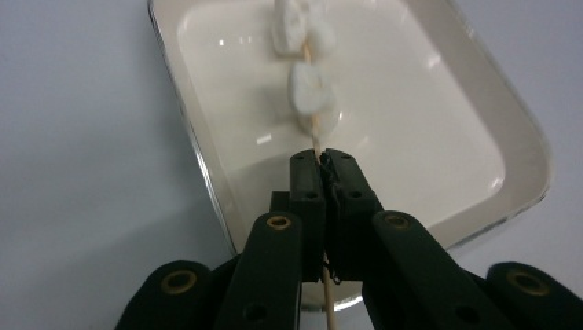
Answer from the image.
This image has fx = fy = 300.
What is the Euclidean distance between the thin wooden skewer at (316, 142) and the white rectangular tray at (510, 145)? I need it in inches.
Answer:
roughly 4.1 inches
Tell me the distance from the camera to the spot at (392, 219). I need it in inches.
Answer:
roughly 2.8 inches
Which is closer: the white rectangular tray at (510, 145), the thin wooden skewer at (316, 142)?
Answer:
the thin wooden skewer
